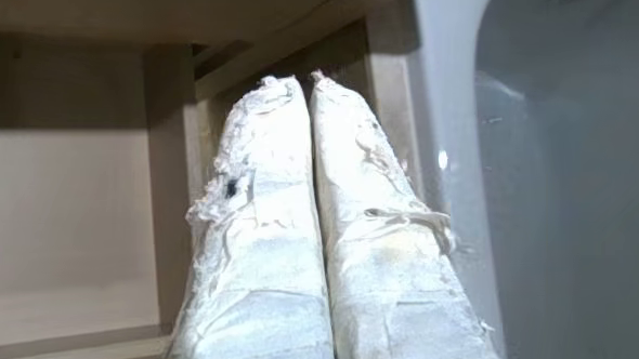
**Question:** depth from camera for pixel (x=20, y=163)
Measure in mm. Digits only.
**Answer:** 759

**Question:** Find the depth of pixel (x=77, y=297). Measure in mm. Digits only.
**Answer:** 780

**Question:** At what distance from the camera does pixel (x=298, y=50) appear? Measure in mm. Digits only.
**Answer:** 782

